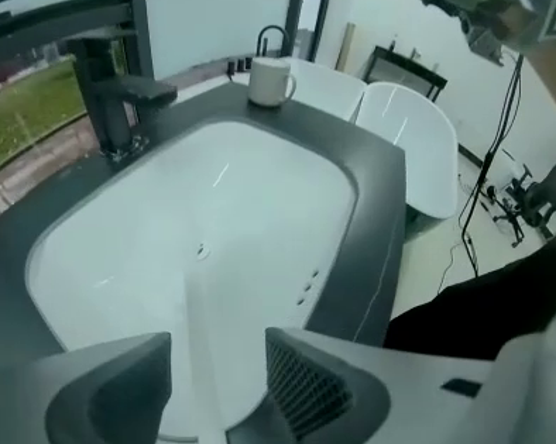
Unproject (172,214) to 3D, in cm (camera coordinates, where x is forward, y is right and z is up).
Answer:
(26.9, -14.4, 1.1)

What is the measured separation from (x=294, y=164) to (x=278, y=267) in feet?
0.67

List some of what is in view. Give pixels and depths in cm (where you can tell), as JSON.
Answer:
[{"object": "cleaning brush", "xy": [210, 429]}, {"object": "white sink", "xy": [246, 190], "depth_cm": 32.8}, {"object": "white cup", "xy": [270, 81]}, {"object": "black faucet", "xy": [119, 107]}]

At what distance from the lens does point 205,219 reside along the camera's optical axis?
0.28 metres

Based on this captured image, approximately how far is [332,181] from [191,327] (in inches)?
12.81

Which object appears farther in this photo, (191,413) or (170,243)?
(170,243)

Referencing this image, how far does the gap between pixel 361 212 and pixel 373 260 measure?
8.4 cm

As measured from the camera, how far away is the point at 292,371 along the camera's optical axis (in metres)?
0.09

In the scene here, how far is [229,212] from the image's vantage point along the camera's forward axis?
11.71 inches

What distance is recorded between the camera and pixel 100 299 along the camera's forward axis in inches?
6.95

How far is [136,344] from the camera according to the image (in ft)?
0.24

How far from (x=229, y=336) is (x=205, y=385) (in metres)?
0.06

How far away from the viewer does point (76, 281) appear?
0.17 m

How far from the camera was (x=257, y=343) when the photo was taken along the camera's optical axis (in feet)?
0.69

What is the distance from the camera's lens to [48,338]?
0.407ft

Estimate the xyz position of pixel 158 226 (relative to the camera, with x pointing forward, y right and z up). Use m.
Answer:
(0.252, -0.157, -0.005)

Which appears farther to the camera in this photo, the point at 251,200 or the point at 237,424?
the point at 251,200

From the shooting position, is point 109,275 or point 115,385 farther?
point 109,275
